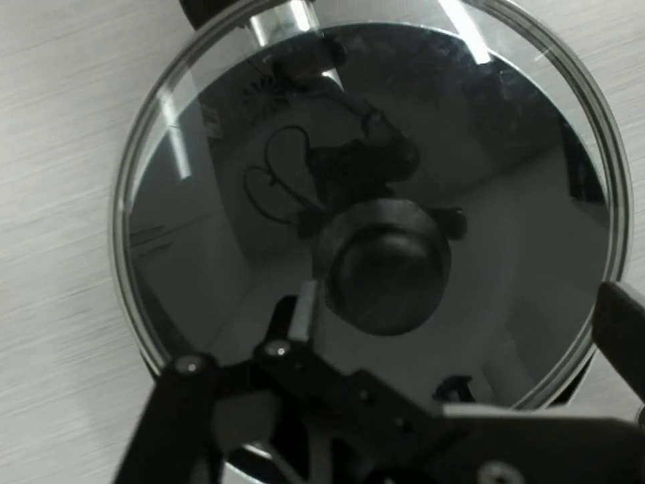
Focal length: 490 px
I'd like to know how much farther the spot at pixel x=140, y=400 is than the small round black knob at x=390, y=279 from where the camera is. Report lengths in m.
0.182
